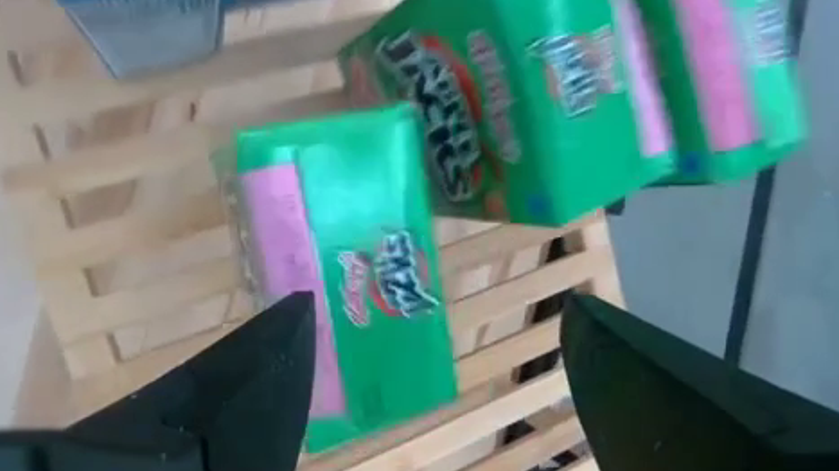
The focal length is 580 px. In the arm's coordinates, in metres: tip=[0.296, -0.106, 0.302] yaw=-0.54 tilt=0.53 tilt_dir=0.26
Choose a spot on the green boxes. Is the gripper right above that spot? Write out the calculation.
Green boxes: pixel (379, 320)
Where the gripper would land: (382, 298)
Error right in the picture ~ -0.001 m
Error up in the picture ~ -0.005 m
Picture right, in the arm's axes = (cos(yaw), sin(yaw)) = (cos(-0.54), sin(-0.54)) = (0.858, -0.514)
Picture up, in the arm's axes = (-sin(yaw), cos(yaw)) = (0.514, 0.858)
Move = error right * picture right + error up * picture up = -0.001 * (0.858, -0.514) + (-0.005) * (0.514, 0.858) = (-0.003, -0.004) m
Goal = tip + move = (0.296, -0.106) + (-0.003, -0.004) = (0.293, -0.110) m
Length of the move = sqrt((-0.003)**2 + (-0.004)**2) = 0.005 m
Lined up (within 0.02 m)? 0.005 < 0.02, so yes
